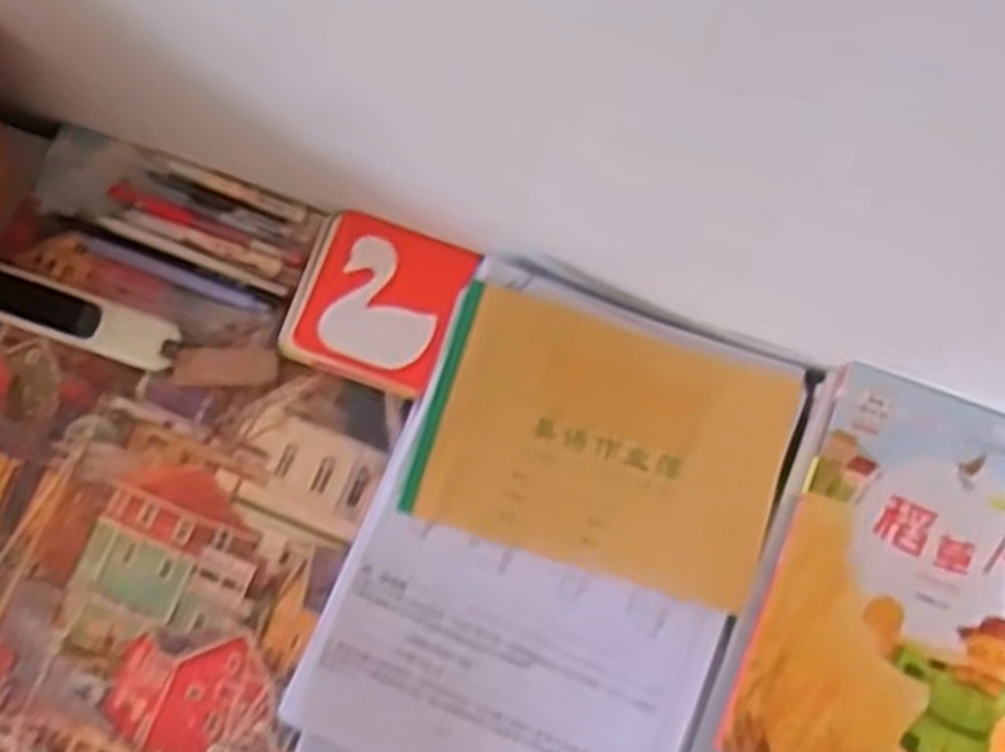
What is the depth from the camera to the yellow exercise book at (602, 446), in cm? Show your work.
Opposite edges: (432, 388), (775, 493)
True size across the line of sight ≈ 21.6 cm
Size in the image = √((775 − 432)² + (493 − 388)²) = 359 px
Focal length ≈ 1120 px
Distance from the camera = focal length × true size / size in the image = 1120 × 21.6 / 359 = 67.4 cm
